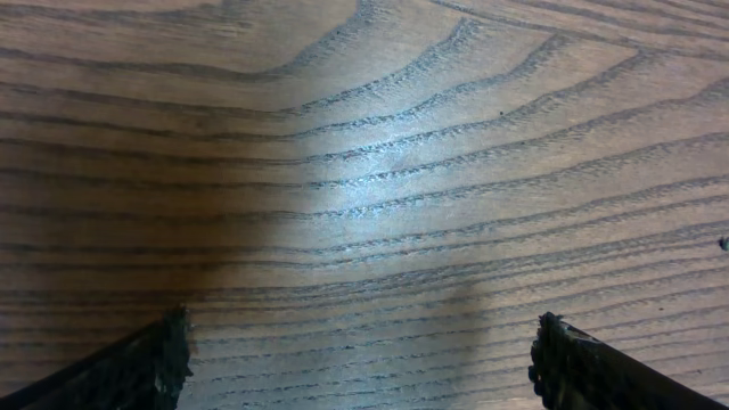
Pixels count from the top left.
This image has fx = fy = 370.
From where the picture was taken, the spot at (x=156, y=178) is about 94 mm away.
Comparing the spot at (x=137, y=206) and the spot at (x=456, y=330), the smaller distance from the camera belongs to the spot at (x=137, y=206).
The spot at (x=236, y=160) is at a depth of 98 mm.
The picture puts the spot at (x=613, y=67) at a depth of 121 mm.
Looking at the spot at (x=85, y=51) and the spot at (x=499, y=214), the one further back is the spot at (x=499, y=214).
